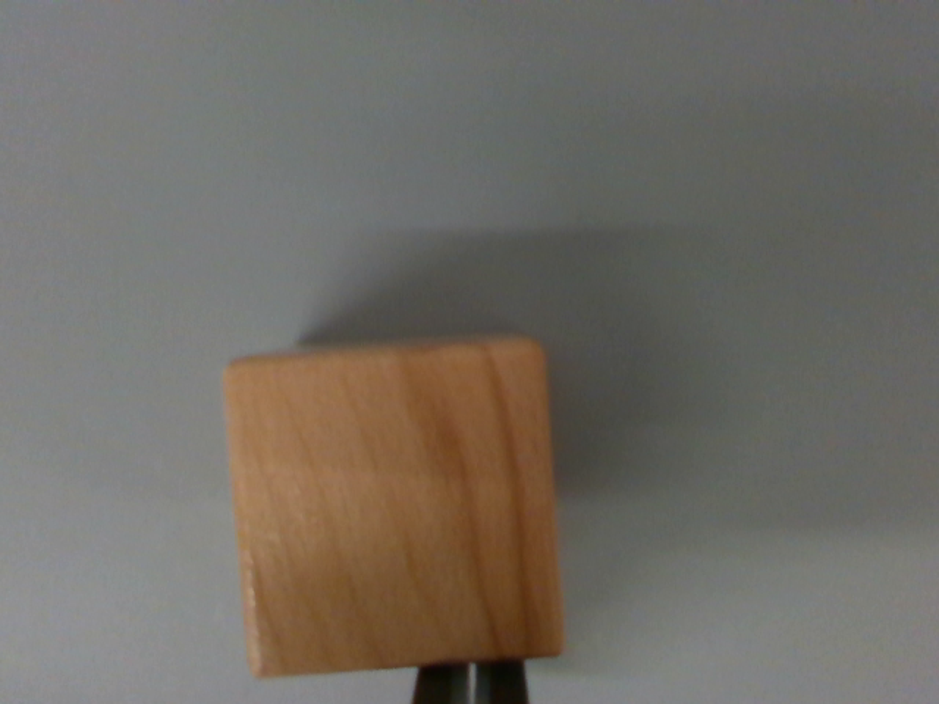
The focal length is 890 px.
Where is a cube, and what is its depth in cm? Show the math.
Location: (392, 506)
Edges: (233, 518), (554, 495)
Size in the image = √((554 − 233)² + (518 − 495)²) = 322 px
Physical size ≈ 4.3 cm
Depth = focal length × physical size ÷ size in the image = 890 × 4.3 ÷ 322 = 11.9 cm
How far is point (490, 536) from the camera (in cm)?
12.1
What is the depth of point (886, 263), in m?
0.162
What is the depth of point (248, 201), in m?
0.160
